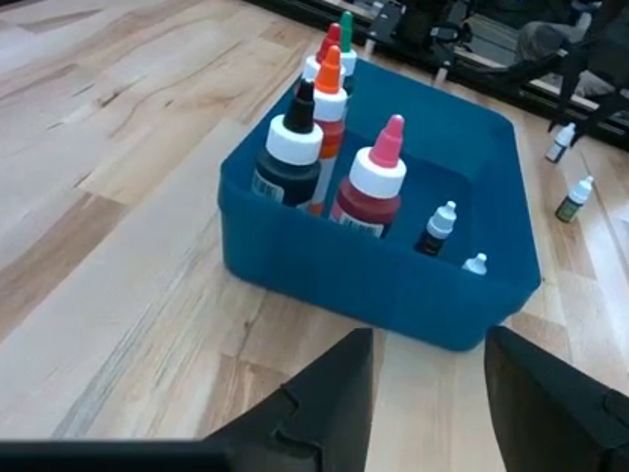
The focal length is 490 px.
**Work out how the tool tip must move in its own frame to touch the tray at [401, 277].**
0.4 centimeters left, 4.4 centimeters down and 16.0 centimeters forward

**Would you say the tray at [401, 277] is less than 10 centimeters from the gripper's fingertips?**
no

